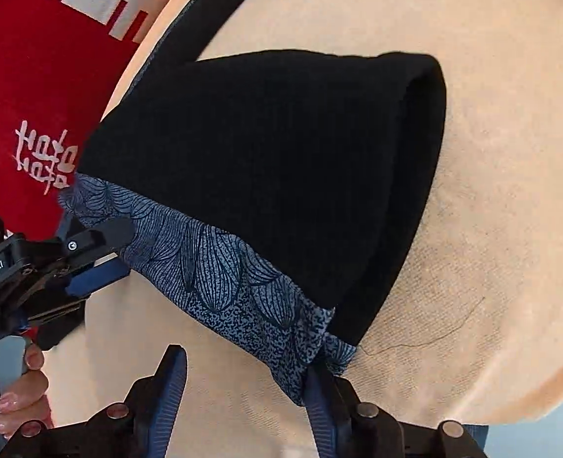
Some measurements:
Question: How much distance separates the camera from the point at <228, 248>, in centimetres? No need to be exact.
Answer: Approx. 14 centimetres.

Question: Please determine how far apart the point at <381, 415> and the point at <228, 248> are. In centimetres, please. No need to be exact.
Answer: Approx. 9 centimetres.

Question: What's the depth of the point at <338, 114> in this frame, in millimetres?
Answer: Approx. 106 millimetres.

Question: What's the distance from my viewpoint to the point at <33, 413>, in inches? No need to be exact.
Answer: Approx. 4 inches.

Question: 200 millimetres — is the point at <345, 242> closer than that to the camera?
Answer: Yes.

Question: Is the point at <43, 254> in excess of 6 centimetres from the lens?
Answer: Yes.

